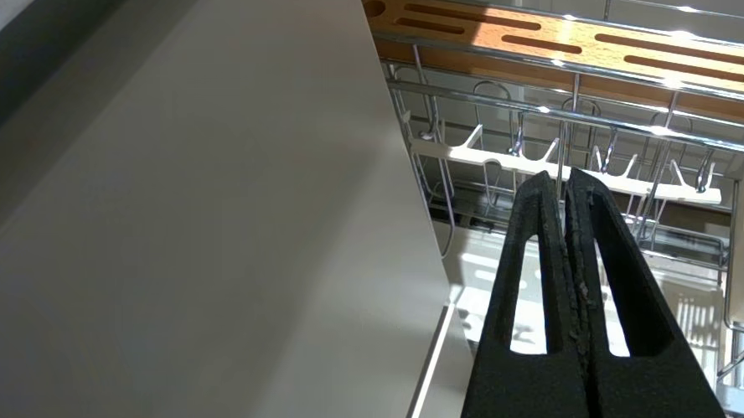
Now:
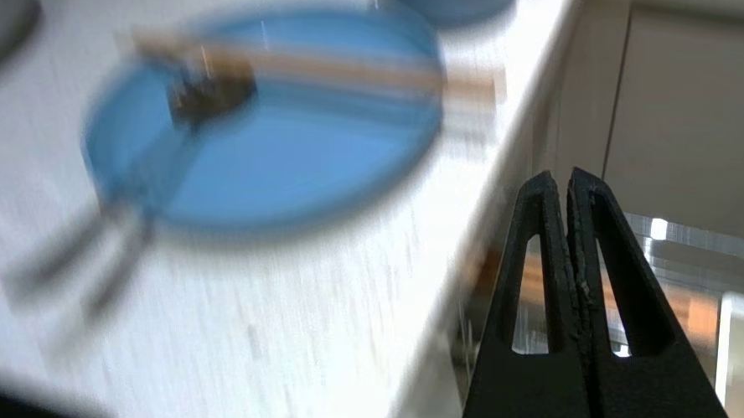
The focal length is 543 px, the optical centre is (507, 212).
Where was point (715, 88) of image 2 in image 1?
out of view
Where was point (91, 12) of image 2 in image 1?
out of view
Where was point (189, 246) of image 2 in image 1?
out of view
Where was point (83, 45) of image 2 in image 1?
out of view
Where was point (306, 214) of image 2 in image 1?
out of view
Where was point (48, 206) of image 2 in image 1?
out of view
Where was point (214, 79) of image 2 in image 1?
out of view
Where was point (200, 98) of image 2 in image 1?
out of view
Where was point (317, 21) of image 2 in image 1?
out of view
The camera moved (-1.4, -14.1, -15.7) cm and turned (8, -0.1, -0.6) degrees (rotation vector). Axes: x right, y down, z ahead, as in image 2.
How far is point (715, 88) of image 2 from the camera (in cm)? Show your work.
Same point in image 1: out of view, so can't triangulate
Depth by eye ~ 57.2 cm
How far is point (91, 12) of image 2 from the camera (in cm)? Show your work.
Same point in image 1: out of view, so can't triangulate
Depth by eye ~ 41.8 cm
